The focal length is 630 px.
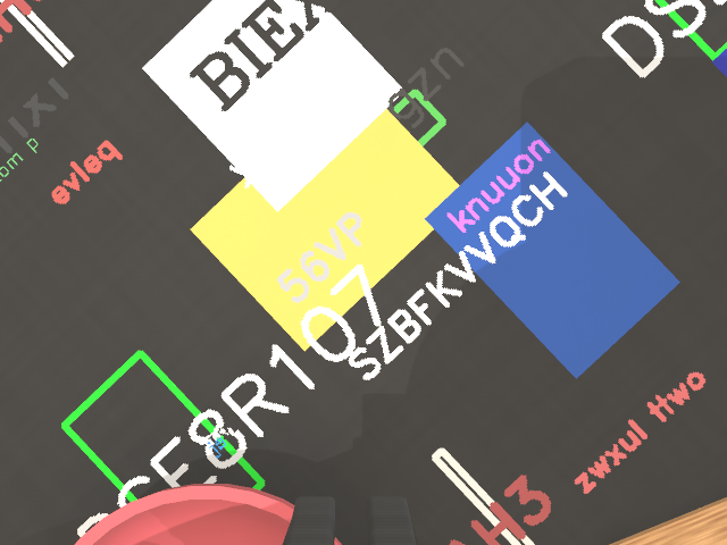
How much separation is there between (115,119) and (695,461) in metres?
0.176

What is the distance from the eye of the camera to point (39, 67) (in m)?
0.168

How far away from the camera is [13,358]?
0.553ft

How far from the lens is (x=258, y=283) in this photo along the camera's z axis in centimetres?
16.7

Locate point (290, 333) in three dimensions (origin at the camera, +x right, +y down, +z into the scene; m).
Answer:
(-0.019, 0.016, 0.167)

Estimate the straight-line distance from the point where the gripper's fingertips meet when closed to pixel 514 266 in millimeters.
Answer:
75

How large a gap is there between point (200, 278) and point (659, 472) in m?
0.130

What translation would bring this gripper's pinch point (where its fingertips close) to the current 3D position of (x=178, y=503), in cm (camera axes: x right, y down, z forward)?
(-4.2, 0.5, 2.2)

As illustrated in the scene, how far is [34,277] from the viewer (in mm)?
168

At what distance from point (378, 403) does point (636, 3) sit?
0.123 m

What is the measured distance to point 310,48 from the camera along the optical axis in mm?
166

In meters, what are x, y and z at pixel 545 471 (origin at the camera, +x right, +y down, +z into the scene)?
(0.047, 0.052, 0.165)

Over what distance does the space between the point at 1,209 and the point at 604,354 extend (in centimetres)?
16.3

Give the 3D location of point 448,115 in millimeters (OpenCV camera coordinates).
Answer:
(22, -41, 165)

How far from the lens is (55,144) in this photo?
168 mm

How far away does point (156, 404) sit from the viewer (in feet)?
0.550

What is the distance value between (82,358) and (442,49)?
0.125m

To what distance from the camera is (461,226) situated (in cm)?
16.6

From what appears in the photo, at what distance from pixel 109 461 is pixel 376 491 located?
7.1 cm

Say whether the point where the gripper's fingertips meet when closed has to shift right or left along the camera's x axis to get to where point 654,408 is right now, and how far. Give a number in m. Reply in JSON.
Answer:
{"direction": "right", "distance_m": 0.078}

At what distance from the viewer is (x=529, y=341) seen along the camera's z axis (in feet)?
0.542
